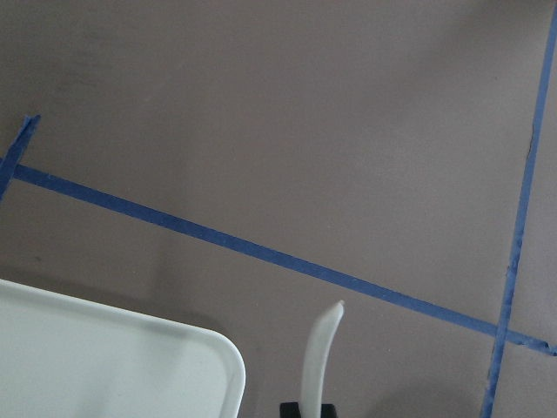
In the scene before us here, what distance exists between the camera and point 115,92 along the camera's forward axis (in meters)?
0.293

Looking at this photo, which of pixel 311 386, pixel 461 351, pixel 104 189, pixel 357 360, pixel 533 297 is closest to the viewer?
pixel 311 386

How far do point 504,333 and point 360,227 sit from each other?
0.156 meters

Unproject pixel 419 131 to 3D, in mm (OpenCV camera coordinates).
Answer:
(121, -69, 350)

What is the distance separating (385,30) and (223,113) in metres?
0.166

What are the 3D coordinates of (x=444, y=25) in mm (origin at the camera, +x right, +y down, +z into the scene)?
(152, -171, 371)

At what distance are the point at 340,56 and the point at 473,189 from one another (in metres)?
0.164

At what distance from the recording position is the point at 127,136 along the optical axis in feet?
0.956

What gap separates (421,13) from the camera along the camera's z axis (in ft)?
1.206

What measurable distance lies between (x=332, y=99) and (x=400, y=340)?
20.2cm

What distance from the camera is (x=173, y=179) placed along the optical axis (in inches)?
11.61

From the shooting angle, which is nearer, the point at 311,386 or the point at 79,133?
the point at 311,386

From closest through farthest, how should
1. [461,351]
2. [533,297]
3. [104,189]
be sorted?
[104,189], [461,351], [533,297]

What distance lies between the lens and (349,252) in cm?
32.0

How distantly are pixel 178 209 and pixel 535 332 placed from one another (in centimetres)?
32.0

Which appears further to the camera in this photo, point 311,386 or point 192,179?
point 192,179

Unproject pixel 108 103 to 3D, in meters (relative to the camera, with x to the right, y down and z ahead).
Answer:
(-0.123, -0.078, 0.291)

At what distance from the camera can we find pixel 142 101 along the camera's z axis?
0.297 metres

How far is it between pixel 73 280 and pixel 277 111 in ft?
0.629

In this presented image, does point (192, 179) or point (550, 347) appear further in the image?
point (550, 347)

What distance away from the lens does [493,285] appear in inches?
13.68

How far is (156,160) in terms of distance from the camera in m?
0.294

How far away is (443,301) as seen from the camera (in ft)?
1.095
